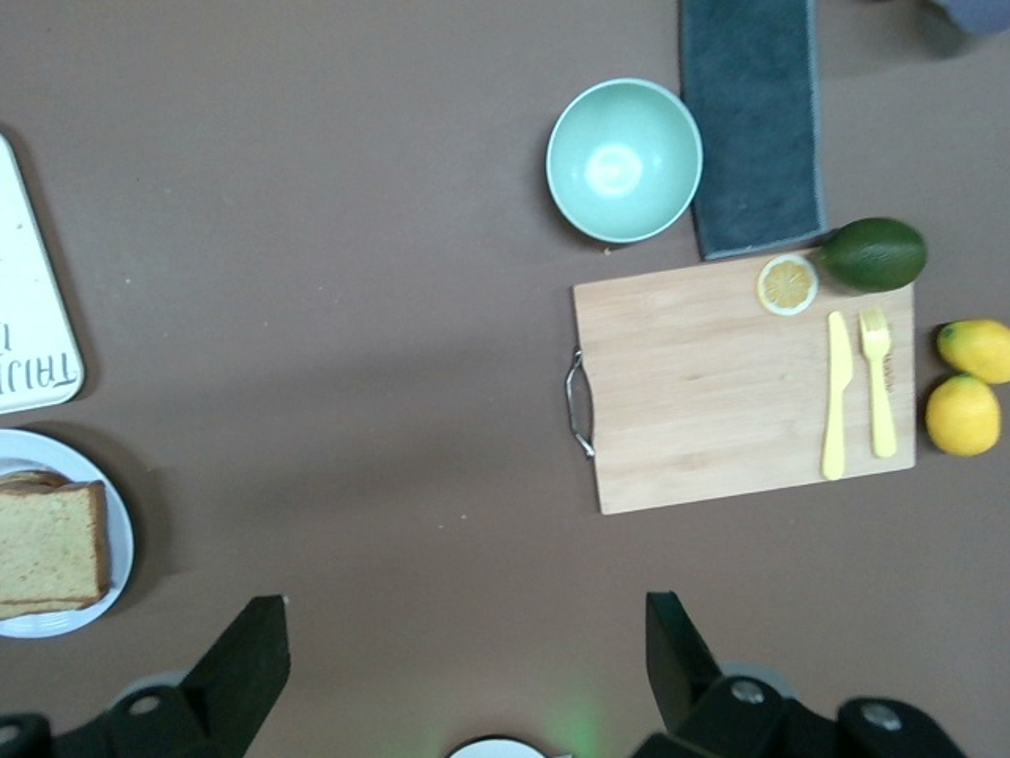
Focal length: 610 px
(1) Give the depth of the pale knife @ 840,348 relative to the camera. [centimeters] Roughly is fine.
Solution: 60 cm
(2) Would a 10 cm slot accommodate the lemon slice @ 786,280 widthwise? Answer yes or no.
Solution: yes
(3) Estimate depth: the plate @ 22,449. [centimeters] Roughly is fine.
Solution: 59 cm
(4) depth from camera for the lemon slice @ 786,280
[centimeters] Roughly is fine.
Solution: 58 cm
(5) Checking: how far is the wooden cutting board @ 706,382 from my camera right now? [centimeters] Roughly is fine.
Solution: 60 cm
